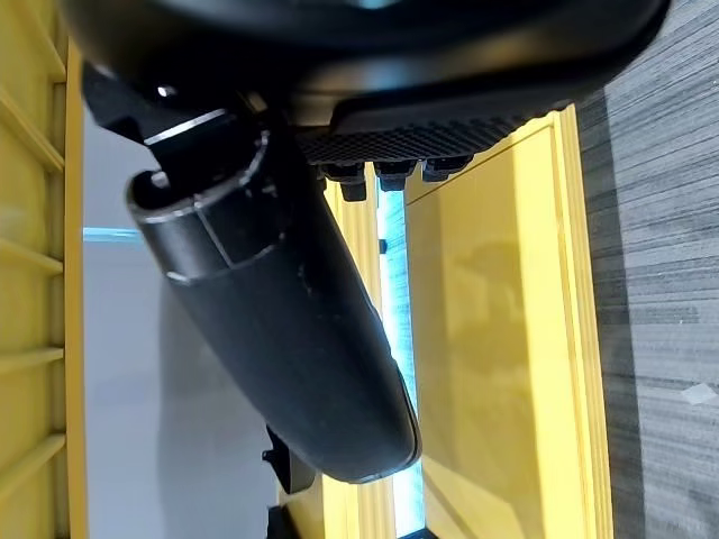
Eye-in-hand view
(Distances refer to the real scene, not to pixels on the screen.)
est. distance pixel (366,466) to pixel (642,438): 0.75 meters
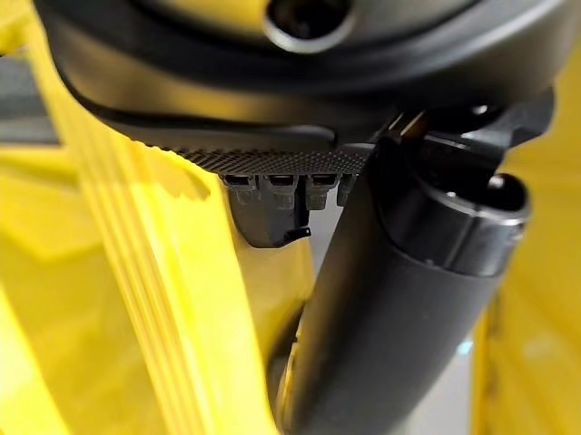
est. distance pixel (359,279) to pixel (329,403): 0.05 meters
